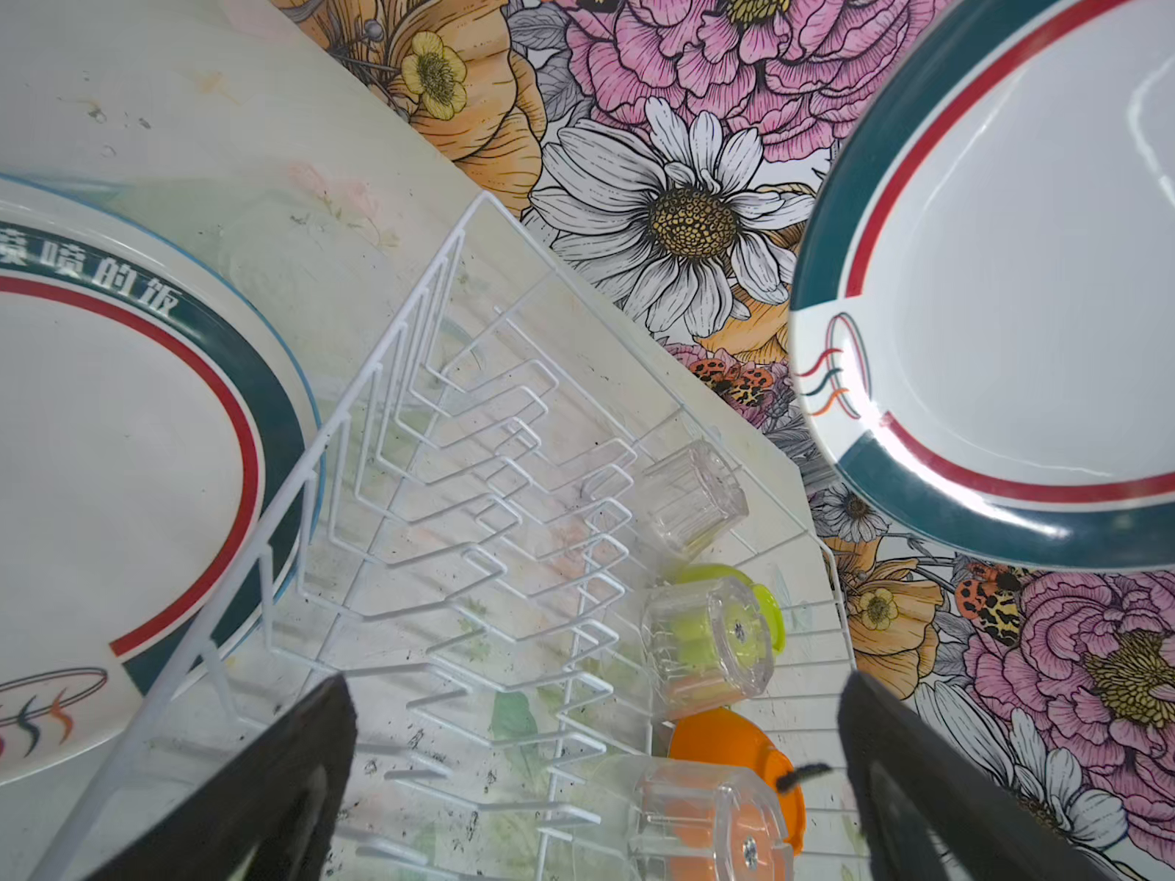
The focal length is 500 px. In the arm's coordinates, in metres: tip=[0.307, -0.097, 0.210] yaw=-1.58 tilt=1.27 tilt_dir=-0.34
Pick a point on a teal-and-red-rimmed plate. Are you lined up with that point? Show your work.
Teal-and-red-rimmed plate: pixel (1055, 319)
Going straight down, the gripper lands at: (243, 781)
Error right in the picture ≈ 0.113 m
Error up in the picture ≈ 0.109 m
Picture right, in the arm's axes = (cos(yaw), sin(yaw)) = (cos(-1.58), sin(-1.58)) = (-0.009, -1.000)
Picture up, in the arm's axes = (-sin(yaw), cos(yaw)) = (1.000, -0.009)
Move = error right · picture right + error up · picture up = 0.113 · (-0.009, -1.000) + 0.109 · (1.000, -0.009) = (0.108, -0.114) m
New position = tip + move = (0.307, -0.097) + (0.108, -0.114) = (0.415, -0.211) m
Distance to move = √(0.108² + (-0.114)²) = 0.157 m
Lined up (within 0.02 m)? 0.157 ≥ 0.02, so no
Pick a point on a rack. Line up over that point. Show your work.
Rack: pixel (458, 589)
Going straight down, the gripper lands at: (243, 781)
Error right in the picture ≈ 0.083 m
Error up in the picture ≈ 0.097 m
Picture right, in the arm's axes = (cos(yaw), sin(yaw)) = (cos(-1.58), sin(-1.58)) = (-0.009, -1.000)
Picture up, in the arm's axes = (-sin(yaw), cos(yaw)) = (1.000, -0.009)
Move = error right · picture right + error up · picture up = 0.083 · (-0.009, -1.000) + 0.097 · (1.000, -0.009) = (0.096, -0.084) m
New position = tip + move = (0.307, -0.097) + (0.096, -0.084) = (0.403, -0.181) m
Distance to move = √(0.096² + (-0.084)²) = 0.128 m
Lined up before the move (within 0.02 m)? 0.128 ≥ 0.02, so no
